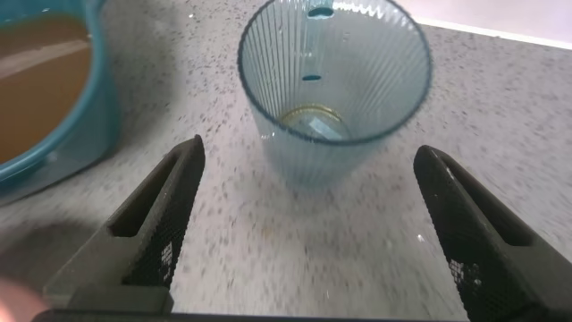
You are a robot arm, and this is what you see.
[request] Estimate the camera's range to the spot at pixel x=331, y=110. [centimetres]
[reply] Roughly 23.2 centimetres.
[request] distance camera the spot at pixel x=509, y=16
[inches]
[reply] Roughly 9.7 inches.
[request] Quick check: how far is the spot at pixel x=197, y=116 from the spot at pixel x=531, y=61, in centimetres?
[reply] Roughly 29.5 centimetres.
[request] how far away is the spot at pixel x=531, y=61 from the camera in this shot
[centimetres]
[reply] Roughly 25.5 centimetres.
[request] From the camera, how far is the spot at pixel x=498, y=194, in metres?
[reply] Roughly 0.216 metres.
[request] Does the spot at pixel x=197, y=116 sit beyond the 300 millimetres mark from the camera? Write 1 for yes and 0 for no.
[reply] 0
